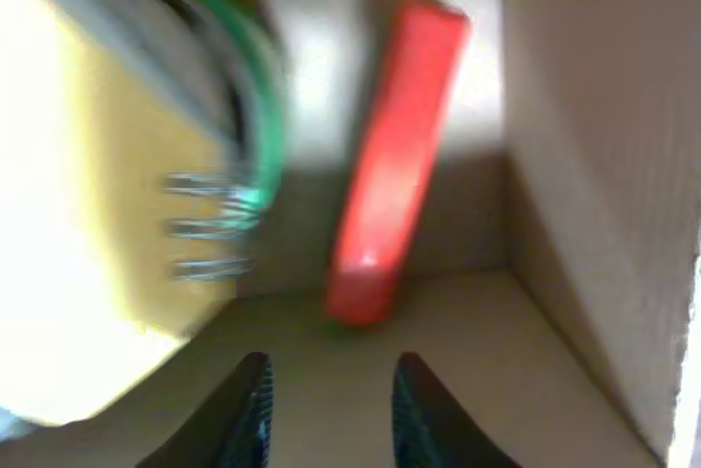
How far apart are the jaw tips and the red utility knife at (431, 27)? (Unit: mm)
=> 100 millimetres.
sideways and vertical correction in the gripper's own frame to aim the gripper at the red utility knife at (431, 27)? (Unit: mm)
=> 30 millimetres right / 62 millimetres up.
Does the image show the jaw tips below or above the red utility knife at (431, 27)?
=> Below.
